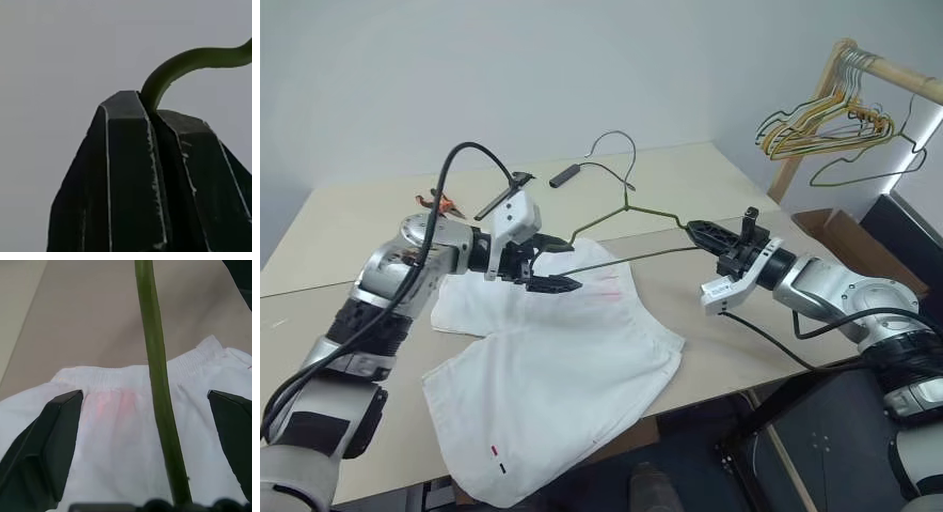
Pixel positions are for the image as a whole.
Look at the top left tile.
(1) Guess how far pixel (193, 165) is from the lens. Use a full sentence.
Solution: Pixel (193, 165) appears at a camera distance of 2.8 in.
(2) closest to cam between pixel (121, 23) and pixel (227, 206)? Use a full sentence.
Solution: Of pixel (121, 23) and pixel (227, 206), the lower depth value goes to pixel (227, 206).
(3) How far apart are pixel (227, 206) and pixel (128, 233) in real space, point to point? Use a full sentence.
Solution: Measured point to point, pixel (227, 206) and pixel (128, 233) are 0.6 in apart.
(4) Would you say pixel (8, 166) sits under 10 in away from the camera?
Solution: No
